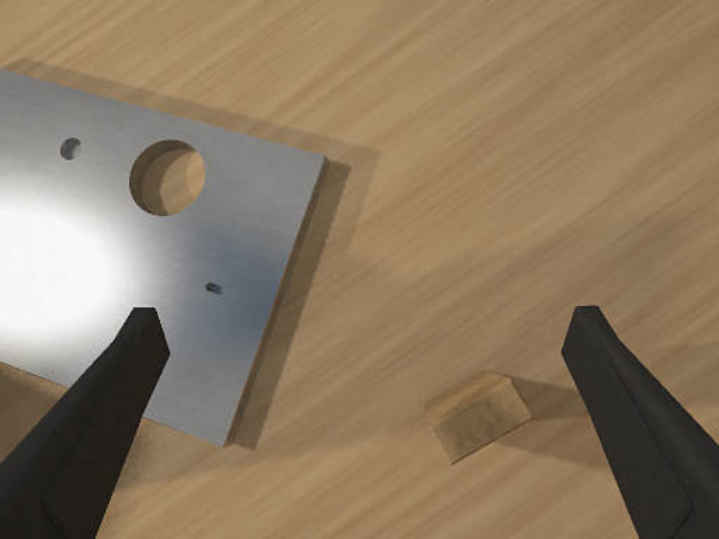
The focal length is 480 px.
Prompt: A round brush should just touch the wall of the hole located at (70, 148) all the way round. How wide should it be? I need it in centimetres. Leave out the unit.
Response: 1.2

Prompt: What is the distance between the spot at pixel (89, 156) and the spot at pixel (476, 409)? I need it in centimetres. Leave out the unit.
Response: 22.7

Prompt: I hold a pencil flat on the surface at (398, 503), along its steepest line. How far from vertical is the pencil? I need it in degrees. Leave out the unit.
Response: 90

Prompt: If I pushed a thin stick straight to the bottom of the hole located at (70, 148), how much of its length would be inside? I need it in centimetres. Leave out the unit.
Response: 0.5

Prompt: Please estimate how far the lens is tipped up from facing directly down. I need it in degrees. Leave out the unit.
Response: 12

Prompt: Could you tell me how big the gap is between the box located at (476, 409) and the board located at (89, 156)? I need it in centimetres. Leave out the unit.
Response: 7.9

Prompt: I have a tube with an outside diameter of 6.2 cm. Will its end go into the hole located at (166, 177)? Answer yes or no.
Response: No

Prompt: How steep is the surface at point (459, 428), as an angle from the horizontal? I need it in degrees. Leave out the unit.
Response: 0

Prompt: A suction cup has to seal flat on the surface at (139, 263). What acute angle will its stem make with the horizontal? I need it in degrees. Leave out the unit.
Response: 90

